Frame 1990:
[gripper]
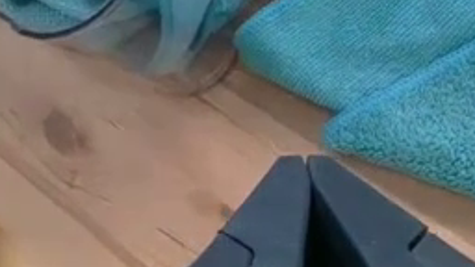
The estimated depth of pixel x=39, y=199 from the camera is 31.4 cm.
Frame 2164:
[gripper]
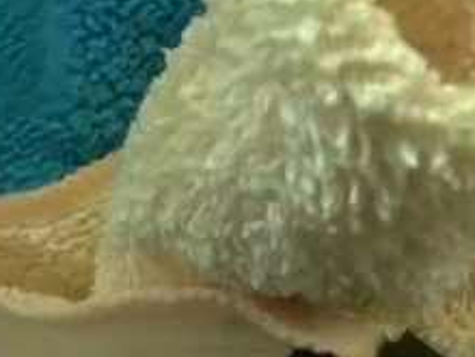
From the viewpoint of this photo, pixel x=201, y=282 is 9.8 cm away.
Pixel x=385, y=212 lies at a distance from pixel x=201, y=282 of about 2.8 cm.
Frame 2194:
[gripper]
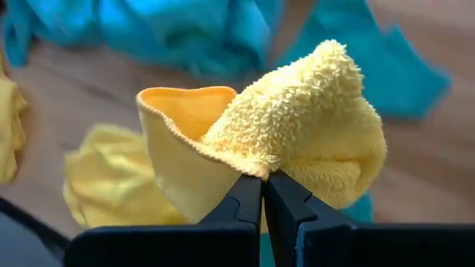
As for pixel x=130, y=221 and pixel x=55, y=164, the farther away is pixel x=55, y=164.
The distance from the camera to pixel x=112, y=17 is 30.8 cm.
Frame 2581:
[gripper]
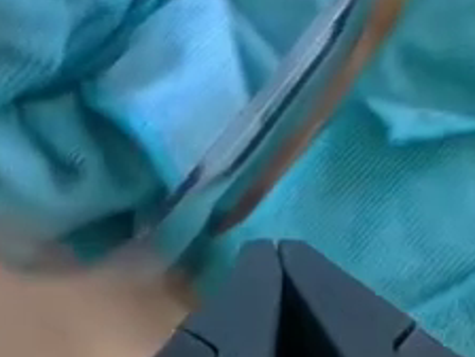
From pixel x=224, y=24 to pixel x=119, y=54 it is 3.4 cm.
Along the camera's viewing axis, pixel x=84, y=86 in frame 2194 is 39.0 cm out.
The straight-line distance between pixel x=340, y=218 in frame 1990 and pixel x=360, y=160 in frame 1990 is 18.3 cm.
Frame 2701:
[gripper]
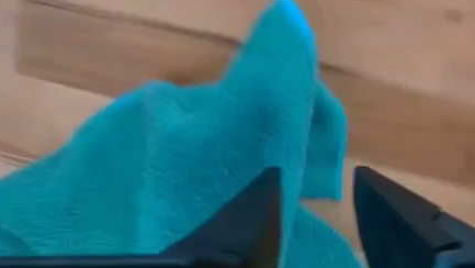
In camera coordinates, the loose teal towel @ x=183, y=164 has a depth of 16.9 cm.
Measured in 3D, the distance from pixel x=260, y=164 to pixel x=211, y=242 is 10.2 cm.
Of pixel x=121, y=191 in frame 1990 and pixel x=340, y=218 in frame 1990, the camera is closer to pixel x=340, y=218 in frame 1990.
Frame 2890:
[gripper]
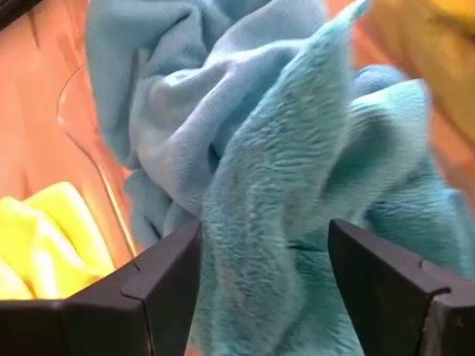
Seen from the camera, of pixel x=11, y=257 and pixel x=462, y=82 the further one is pixel x=11, y=257.
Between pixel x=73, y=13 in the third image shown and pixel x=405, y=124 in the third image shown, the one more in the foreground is pixel x=405, y=124 in the third image shown.
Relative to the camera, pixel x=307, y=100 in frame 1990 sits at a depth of 27.6 cm.
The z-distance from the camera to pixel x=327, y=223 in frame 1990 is 8.4 cm.
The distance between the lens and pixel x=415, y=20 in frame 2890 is 21.2 cm.
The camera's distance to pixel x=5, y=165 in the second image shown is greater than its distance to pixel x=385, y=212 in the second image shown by 4.5 cm.
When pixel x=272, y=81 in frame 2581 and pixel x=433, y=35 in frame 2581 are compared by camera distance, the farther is pixel x=433, y=35 in frame 2581.
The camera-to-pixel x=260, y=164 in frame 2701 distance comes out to 16.4 cm.
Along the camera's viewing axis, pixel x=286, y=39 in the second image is 8.4 cm out.
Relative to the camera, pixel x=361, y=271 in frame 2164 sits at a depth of 9.4 cm.
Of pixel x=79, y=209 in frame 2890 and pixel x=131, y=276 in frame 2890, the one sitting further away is pixel x=79, y=209 in frame 2890.
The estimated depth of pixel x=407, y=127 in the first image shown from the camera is 24.2 cm.
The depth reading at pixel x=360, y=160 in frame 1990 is 26.0 cm.
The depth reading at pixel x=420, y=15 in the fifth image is 15.3 cm.
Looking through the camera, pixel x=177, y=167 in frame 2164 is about 9.4 cm away.
